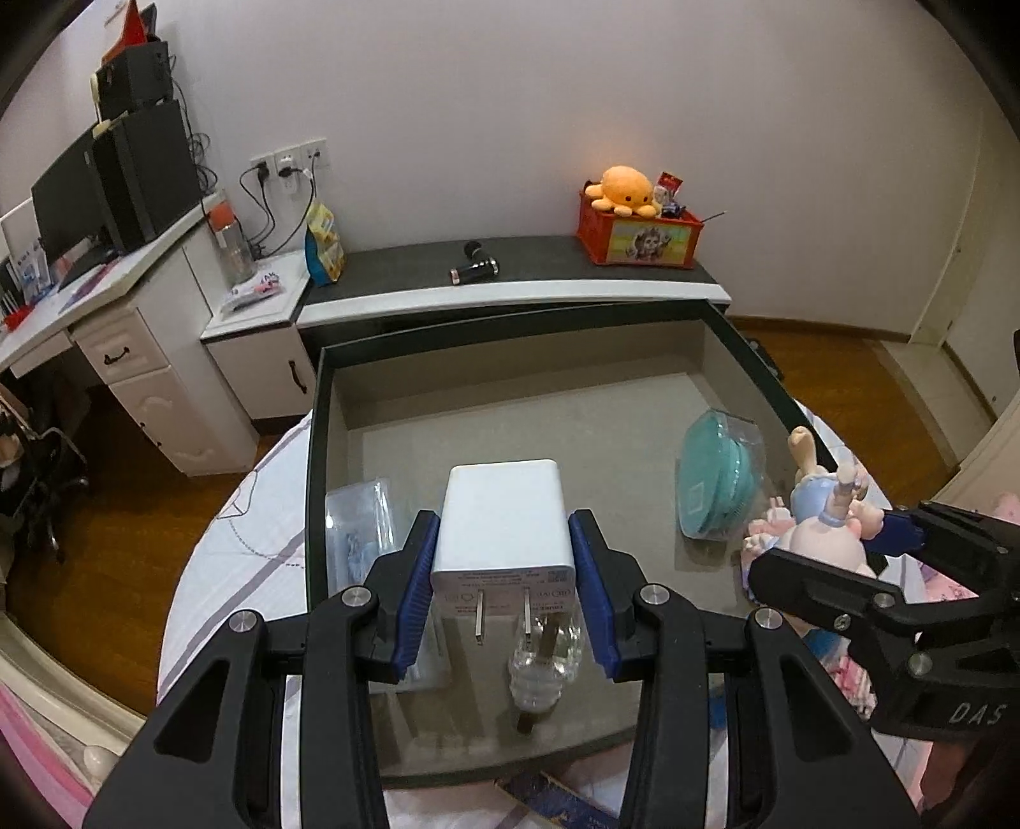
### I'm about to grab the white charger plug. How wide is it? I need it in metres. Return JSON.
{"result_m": 0.037}

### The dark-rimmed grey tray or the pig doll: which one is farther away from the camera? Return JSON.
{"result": "dark-rimmed grey tray"}

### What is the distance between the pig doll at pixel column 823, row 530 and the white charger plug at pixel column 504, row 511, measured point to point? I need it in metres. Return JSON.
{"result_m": 0.106}

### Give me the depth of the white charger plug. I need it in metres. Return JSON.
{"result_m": 0.114}

